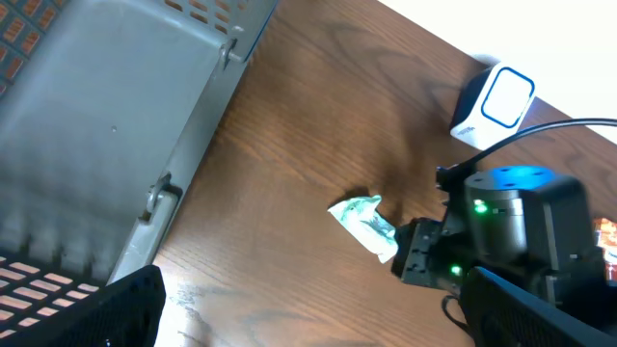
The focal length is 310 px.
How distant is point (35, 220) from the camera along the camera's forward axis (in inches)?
15.86

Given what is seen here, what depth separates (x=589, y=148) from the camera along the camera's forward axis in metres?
0.638

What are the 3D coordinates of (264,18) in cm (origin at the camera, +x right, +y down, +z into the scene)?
(-4.4, -14.9, 30.0)

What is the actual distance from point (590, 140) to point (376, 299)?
56.6cm

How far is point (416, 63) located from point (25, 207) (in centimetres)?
64.0

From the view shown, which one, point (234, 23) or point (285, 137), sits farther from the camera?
point (285, 137)

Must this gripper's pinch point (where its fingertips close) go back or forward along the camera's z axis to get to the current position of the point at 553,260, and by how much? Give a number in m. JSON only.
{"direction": "forward", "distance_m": 0.105}

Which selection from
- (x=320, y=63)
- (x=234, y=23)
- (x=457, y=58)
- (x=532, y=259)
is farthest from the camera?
(x=457, y=58)

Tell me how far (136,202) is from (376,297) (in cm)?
38.5

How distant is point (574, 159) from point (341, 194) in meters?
0.500

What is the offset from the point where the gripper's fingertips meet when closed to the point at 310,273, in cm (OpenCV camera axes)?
(0.2, 11.8, 38.2)

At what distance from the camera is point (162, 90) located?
1.506 ft

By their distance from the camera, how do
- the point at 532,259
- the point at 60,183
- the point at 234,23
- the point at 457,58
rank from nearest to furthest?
the point at 532,259 → the point at 234,23 → the point at 60,183 → the point at 457,58

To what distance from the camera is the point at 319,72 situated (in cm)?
52.6

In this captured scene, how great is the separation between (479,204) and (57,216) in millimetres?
494

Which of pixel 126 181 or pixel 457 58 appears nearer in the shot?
pixel 126 181

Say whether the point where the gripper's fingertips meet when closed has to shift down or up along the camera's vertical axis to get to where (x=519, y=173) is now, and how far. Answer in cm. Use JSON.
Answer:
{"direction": "up", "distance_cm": 3.3}

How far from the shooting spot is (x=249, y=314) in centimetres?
45.0

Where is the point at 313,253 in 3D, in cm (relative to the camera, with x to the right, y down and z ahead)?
(0.6, 12.4, 48.3)

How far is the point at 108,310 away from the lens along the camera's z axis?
74 millimetres

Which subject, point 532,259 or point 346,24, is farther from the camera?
point 346,24

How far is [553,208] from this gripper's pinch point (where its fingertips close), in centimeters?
18.6

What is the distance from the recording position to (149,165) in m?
0.442

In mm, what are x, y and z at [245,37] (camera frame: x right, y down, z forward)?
(-62, -130, 298)

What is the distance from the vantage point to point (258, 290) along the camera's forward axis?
1.501 ft

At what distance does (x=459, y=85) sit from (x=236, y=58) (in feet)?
1.514

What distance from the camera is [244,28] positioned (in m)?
0.299
